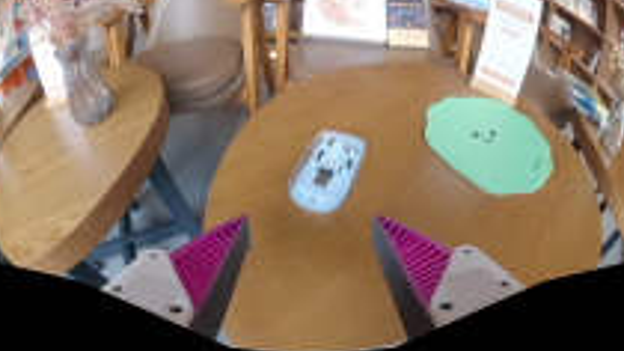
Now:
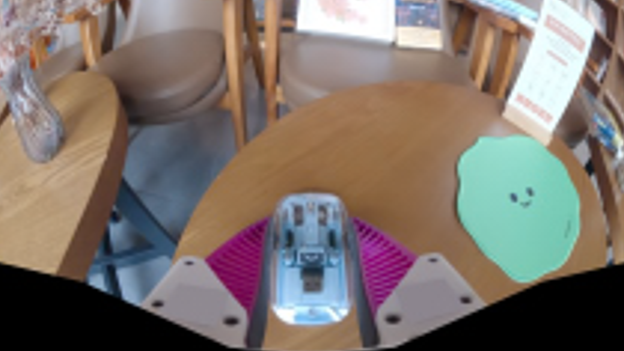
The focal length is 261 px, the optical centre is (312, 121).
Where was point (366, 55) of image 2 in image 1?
[362, 52]
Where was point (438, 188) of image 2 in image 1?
[409, 124]
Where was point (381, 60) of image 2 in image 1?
[376, 57]
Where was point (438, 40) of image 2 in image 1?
[425, 39]
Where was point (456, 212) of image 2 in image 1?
[423, 139]
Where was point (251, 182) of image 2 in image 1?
[274, 120]
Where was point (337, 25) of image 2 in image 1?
[337, 29]
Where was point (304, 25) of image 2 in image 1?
[309, 29]
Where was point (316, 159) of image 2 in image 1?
[320, 106]
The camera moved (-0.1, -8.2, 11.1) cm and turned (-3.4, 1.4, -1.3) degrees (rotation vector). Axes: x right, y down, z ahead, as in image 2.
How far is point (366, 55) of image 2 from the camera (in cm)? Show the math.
In image 1: (362, 52)
Lens distortion: small
Without the rotation = (362, 52) rotated by (3.4, -1.4, 1.3) degrees = (358, 37)
Parallax in y = 37 - 55 = -18 px
Pixels from centre = 37 - 121 = -84 px
Depth = (focal length * move down - pixels from centre * move ahead) / parallax = (261 * (-8.2) - (-84) * 11.1) / (-18) = (-2140.2 - (-932.4)) / (-18) = -1207.8 / (-18) = 67.1 cm
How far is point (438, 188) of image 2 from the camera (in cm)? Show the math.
In image 1: (409, 124)
Lens distortion: too large to triangulate
Depth by eye ≈ 23.8 cm
